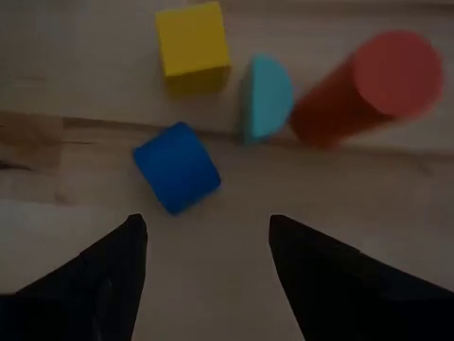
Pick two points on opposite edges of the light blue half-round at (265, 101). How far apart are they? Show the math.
True size: about 3.7 cm
Opposite edges: (262, 140), (269, 56)
Size in pixels = sqrt((269 - 262)^2 + (140 - 56)^2) = 84 px
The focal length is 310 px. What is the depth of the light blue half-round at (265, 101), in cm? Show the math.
Depth = focal length * true size / size in pixels = 310 * 3.7 / 84 = 13.7 cm
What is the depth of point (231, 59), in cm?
16.3
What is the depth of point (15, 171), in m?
0.162
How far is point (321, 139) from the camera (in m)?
0.145
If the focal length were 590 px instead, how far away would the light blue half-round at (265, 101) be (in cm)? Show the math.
Depth = focal length * true size / size in pixels = 590 * 3.7 / 84 = 26.0 cm
